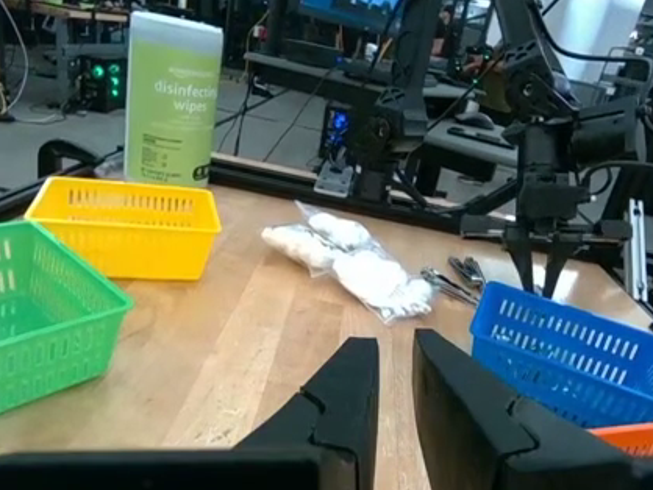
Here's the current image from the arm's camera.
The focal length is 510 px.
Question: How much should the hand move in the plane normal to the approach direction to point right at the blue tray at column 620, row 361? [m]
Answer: 0.225 m right; 0.175 m down

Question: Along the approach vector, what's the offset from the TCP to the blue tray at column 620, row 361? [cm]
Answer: about 28.1 cm

